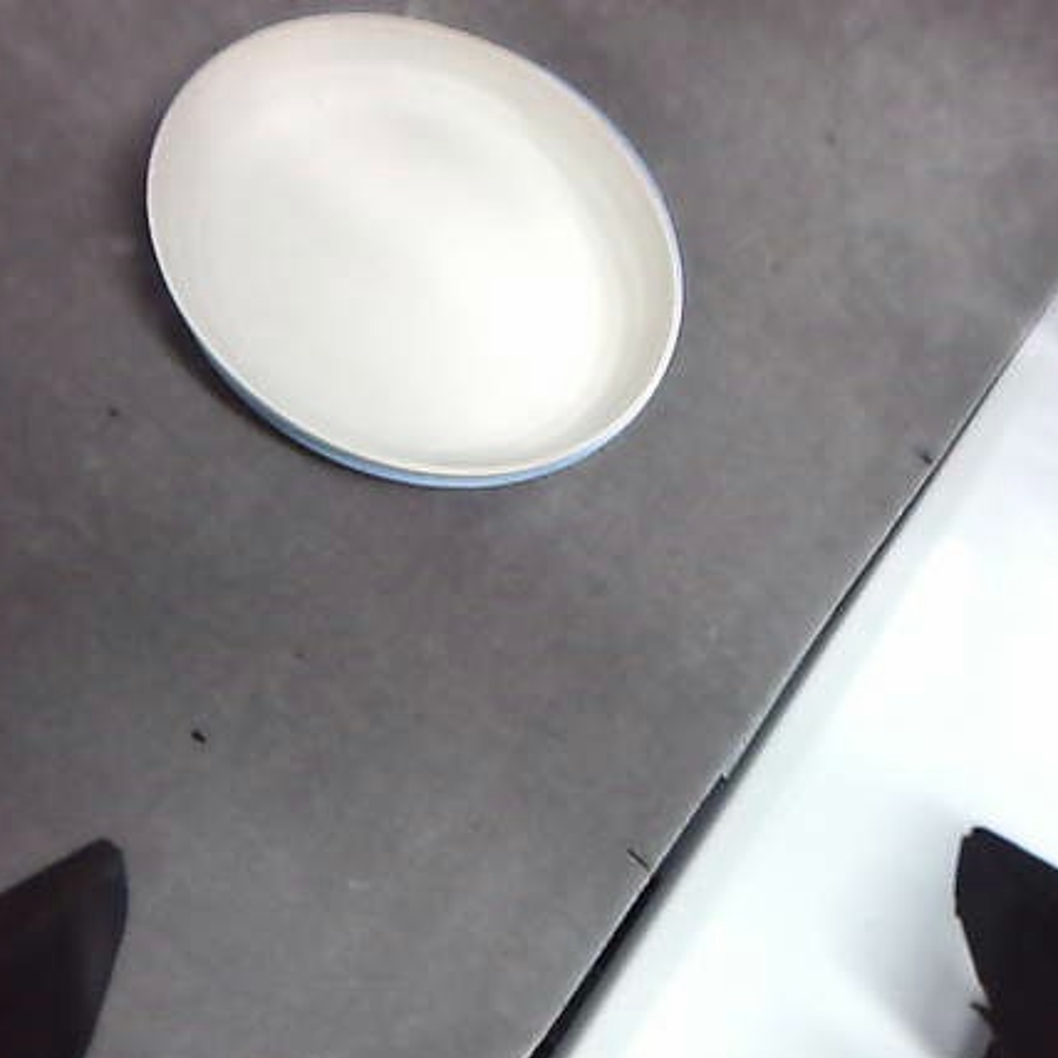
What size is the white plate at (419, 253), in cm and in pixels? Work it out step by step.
Real size ≈ 20.9 cm
Edge pixels: (161, 124), (659, 373)
Size in pixels = √((659 − 161)² + (373 − 124)²) = 557 px
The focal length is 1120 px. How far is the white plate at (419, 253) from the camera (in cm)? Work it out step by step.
Depth = focal length × real size ÷ size in pixels = 1120 × 20.9 ÷ 557 = 42.0 cm
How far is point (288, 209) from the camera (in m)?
0.443
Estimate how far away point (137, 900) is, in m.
0.359
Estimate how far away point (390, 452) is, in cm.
42.1
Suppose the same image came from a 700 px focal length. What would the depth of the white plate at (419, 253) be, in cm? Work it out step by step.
Depth = focal length × real size ÷ size in pixels = 700 × 20.9 ÷ 557 = 26.3 cm
